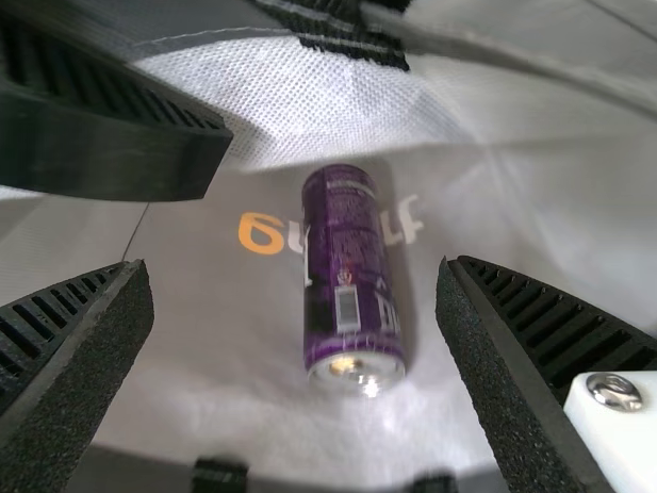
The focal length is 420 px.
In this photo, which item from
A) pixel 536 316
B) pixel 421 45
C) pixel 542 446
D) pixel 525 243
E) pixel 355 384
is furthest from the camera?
pixel 525 243

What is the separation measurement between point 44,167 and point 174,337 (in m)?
0.190

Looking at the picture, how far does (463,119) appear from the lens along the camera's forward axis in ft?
0.411

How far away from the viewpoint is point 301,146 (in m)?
0.125

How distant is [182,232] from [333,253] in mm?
129

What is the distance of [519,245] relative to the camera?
0.322m

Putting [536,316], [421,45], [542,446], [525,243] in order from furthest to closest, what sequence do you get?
1. [525,243]
2. [421,45]
3. [536,316]
4. [542,446]

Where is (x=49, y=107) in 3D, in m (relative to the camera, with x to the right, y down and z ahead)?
(-0.054, -0.027, 0.079)

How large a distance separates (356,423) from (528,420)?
0.648 feet

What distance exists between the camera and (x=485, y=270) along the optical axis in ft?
0.345

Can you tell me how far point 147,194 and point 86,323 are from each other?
0.034 meters

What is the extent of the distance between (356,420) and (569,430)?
20.3 centimetres

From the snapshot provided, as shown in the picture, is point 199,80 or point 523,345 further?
point 199,80

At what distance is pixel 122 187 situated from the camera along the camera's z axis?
9.7 centimetres

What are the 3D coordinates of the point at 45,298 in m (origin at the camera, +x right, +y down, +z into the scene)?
(-0.062, 0.011, 0.090)

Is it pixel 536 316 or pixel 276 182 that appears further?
pixel 276 182

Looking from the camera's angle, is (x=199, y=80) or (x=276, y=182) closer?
(x=199, y=80)

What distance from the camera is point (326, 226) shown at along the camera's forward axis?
11.28 inches

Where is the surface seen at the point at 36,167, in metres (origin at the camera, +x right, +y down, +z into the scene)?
(-0.060, -0.016, 0.085)

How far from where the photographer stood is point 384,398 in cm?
25.2

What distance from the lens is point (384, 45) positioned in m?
0.108

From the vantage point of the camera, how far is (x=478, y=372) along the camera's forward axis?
3.48 inches

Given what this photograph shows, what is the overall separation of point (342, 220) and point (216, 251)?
0.104 meters
